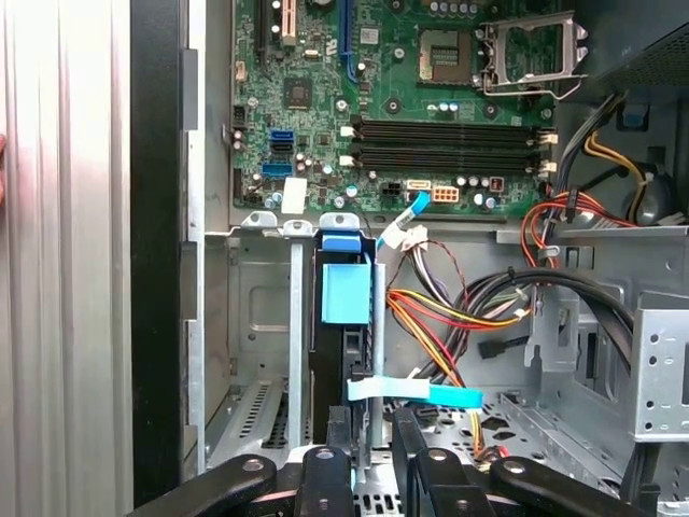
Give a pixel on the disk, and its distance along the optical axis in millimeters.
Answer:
(347, 322), 187 millimeters

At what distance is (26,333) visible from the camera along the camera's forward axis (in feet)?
1.110

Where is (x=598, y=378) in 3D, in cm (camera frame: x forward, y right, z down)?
(33.4, 20.1, 9.0)

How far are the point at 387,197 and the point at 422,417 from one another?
0.159 metres

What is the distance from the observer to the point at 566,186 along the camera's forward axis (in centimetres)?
31.9

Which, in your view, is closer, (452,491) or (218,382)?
(452,491)

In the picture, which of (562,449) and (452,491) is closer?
(452,491)

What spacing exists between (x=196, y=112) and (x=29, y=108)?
0.251m

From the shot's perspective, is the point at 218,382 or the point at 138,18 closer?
the point at 138,18

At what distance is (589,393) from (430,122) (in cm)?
22.1

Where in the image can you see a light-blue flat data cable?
(415, 391)

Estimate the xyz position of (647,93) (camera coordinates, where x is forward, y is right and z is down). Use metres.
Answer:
(0.314, 0.226, -0.128)

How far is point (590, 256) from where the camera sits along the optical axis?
0.996 ft

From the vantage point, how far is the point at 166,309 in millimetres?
167

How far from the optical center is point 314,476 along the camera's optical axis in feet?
0.324

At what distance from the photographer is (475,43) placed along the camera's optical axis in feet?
1.054

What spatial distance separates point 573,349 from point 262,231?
0.232 meters

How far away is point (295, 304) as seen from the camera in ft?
0.619

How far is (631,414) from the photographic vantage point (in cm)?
19.3
